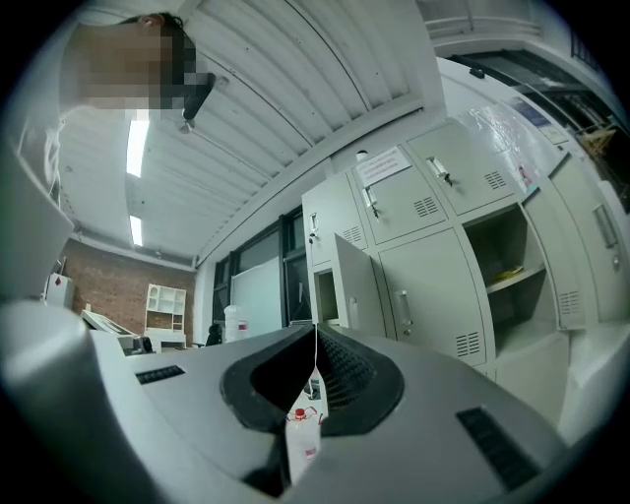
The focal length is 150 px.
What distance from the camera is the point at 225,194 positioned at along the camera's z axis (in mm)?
1964

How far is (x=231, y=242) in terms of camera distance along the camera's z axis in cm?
276.3

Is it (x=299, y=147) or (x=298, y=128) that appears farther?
(x=299, y=147)

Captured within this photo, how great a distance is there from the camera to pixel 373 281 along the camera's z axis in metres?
0.470

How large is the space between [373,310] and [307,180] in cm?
167.0

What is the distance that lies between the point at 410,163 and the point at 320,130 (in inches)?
52.44

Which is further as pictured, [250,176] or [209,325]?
[209,325]

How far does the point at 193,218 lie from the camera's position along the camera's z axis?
2.255m

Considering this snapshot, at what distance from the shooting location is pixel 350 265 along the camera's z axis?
1.162ft

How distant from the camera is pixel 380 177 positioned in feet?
1.860

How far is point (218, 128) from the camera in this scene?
3.624 feet

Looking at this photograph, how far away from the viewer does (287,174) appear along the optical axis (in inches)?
68.09

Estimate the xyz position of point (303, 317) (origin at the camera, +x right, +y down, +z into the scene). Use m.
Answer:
(-0.137, 0.806, 1.735)

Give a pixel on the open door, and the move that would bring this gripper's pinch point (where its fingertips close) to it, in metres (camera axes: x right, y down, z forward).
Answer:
(356, 289), offset (0.106, 0.037, 0.233)

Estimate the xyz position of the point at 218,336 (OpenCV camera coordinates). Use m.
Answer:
(-1.403, 1.226, 1.769)

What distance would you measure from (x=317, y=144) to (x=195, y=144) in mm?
1395

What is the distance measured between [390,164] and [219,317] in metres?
3.914

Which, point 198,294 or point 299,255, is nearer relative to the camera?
point 299,255
